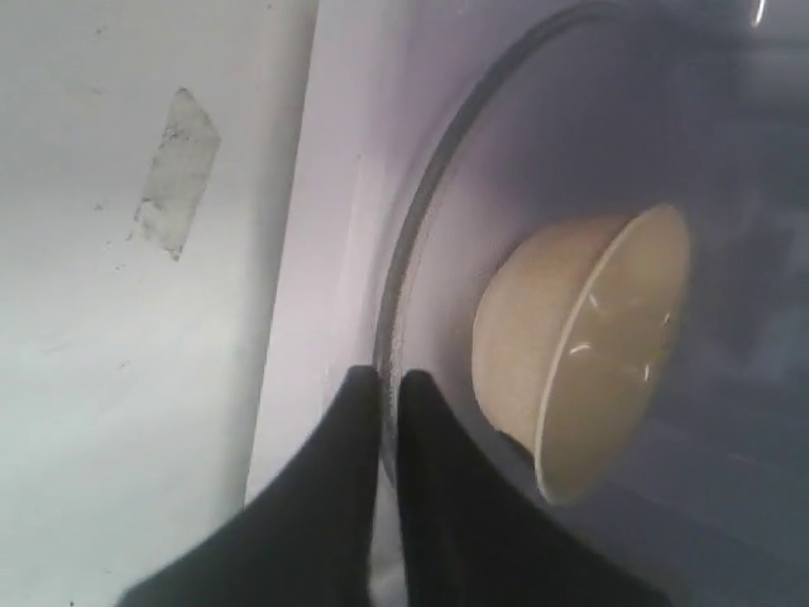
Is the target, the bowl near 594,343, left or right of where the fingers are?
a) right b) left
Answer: a
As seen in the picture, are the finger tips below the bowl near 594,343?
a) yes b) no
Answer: a
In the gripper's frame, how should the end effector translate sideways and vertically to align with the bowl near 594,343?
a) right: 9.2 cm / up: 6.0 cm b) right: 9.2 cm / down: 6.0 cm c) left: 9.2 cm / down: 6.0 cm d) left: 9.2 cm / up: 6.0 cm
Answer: b
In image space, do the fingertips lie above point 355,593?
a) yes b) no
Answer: a
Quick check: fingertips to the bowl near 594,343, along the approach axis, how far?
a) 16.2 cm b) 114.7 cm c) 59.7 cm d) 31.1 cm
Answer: a
